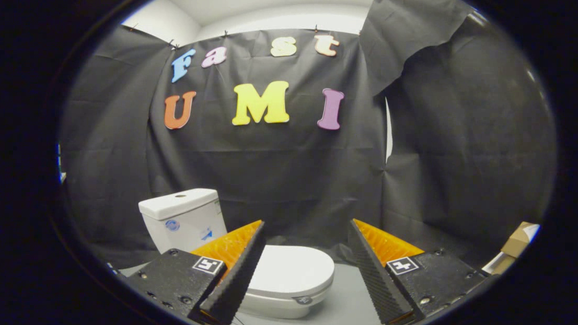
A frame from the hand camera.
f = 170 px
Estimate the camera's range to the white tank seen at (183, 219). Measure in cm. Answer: The white tank seen at (183, 219) lies at roughly 45.9 cm from the camera.
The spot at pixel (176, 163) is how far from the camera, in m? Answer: In this image, the depth of the spot at pixel (176, 163) is roughly 1.143 m.
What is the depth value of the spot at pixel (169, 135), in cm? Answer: The estimated depth of the spot at pixel (169, 135) from the camera is 111.5 cm.
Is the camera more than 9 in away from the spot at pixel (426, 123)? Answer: yes
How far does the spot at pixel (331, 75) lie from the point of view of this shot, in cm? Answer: The spot at pixel (331, 75) sits 100.1 cm from the camera.
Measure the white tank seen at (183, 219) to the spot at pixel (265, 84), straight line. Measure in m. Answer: In the real scene, the white tank seen at (183, 219) and the spot at pixel (265, 84) are separated by 1.019 m, point to point.
